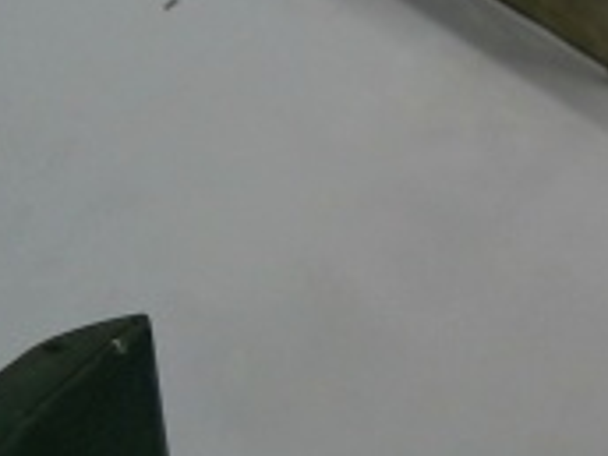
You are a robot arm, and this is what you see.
Prompt: From the camera, how far is the surface at (355, 266)?
Response: 205 mm

Prompt: How far does the surface at (422, 298) lie from the point of view of this shot?
Response: 198 mm

Prompt: For my depth test, please say which of the surface at (581, 447) and the surface at (1, 273) is the farther object.
Response: The surface at (1, 273)

Prompt: Work out how far the surface at (76, 114) is from the surface at (1, 273).
Response: 54 mm

Prompt: Checking: how far is the surface at (76, 114) from my camera right now?
Response: 244 mm

